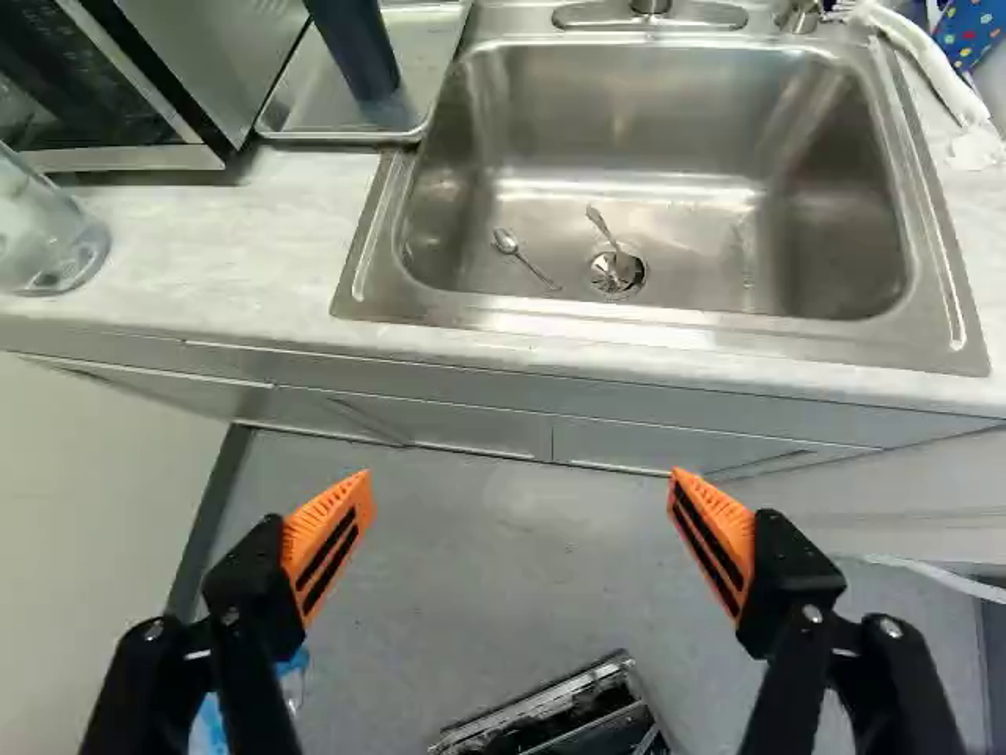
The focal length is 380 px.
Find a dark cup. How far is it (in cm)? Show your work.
Pixel: (357, 44)
Endpoints: (332, 55), (385, 28)
Span in the image = sqrt((385 - 332)^2 + (55 - 28)^2) = 59 px
Real span: about 7.2 cm
Distance = focal length * real span / span in the image = 380 * 7.2 / 59 = 46.4 cm
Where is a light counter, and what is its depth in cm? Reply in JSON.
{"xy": [203, 236], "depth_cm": 45.8}
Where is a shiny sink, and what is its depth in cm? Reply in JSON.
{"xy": [690, 142], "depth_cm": 59.5}
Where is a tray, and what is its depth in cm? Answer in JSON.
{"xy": [433, 47], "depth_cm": 51.9}
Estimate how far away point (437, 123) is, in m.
0.48
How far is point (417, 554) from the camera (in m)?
1.15
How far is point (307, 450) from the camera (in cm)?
127.2
